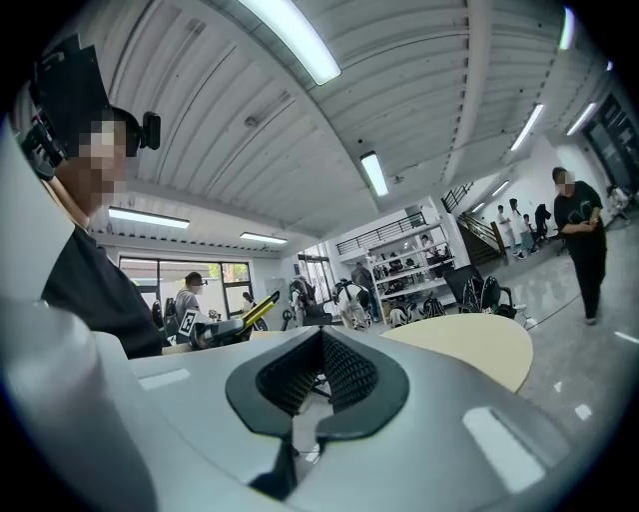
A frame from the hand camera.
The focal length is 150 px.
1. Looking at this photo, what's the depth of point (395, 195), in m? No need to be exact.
approx. 3.43 meters
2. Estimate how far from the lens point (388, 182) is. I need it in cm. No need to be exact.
approx. 282 centimeters
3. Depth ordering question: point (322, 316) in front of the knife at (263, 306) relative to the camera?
no
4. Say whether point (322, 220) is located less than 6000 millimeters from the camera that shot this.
yes
